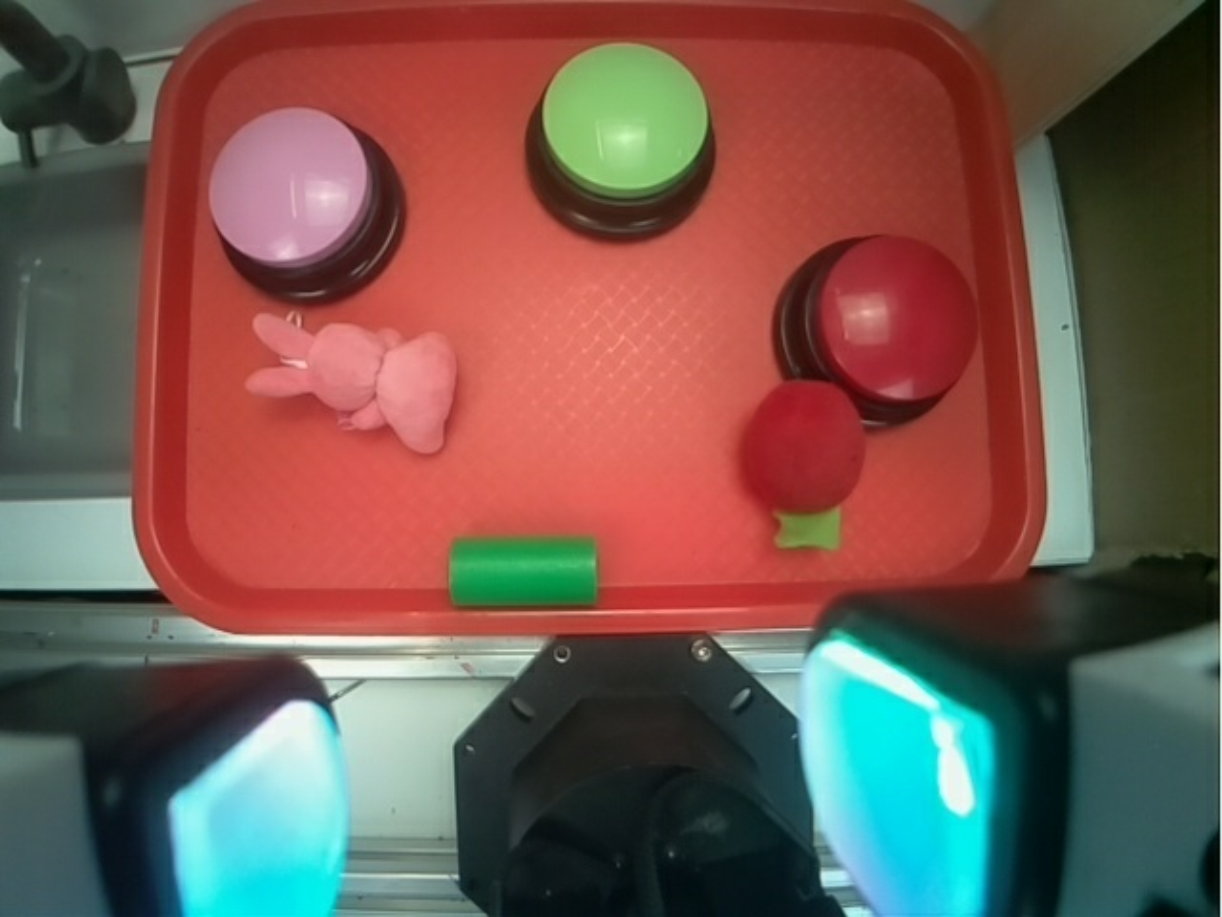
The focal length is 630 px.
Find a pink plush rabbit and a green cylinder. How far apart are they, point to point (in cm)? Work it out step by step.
Pink plush rabbit: at (365, 377), depth ≈ 26.2 cm
Green cylinder: at (522, 570), depth ≈ 25.6 cm
Difference across the image ≈ 10.3 cm
Depth difference = 26.2 - 25.6 = 0.6 cm
Distance = √(difference across the image² + depth difference²) = √(10.3² + 0.6²) = 10.3 cm
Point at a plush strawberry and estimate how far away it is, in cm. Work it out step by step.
Pixel: (802, 444)
Opposite edges: (802, 381), (802, 545)
Size in pixels = 545 - 381 = 164 px
Physical size ≈ 6.8 cm
Depth = focal length · physical size / size in pixels = 630 · 6.8 / 164 = 26.1 cm
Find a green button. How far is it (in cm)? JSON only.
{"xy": [623, 119], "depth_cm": 26.2}
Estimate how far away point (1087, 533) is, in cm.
29.7
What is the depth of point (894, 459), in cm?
29.0
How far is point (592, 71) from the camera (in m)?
0.26
